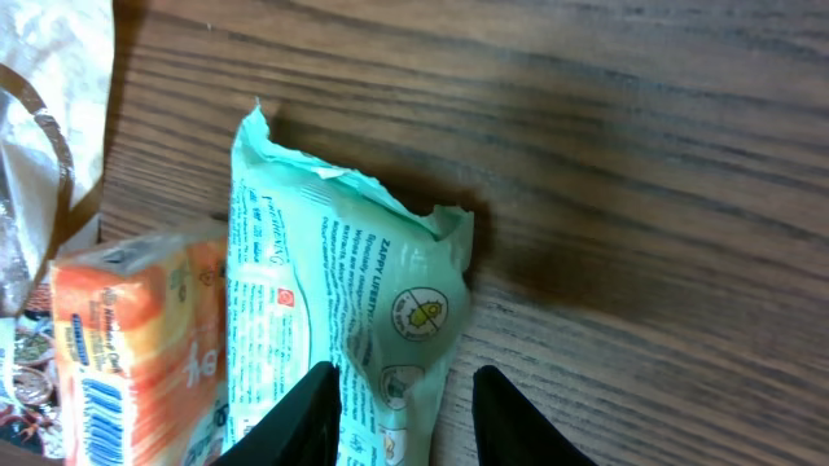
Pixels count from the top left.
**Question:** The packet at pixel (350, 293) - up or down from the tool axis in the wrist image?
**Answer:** up

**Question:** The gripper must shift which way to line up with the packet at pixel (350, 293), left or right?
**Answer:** left

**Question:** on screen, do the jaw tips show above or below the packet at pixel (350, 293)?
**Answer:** below

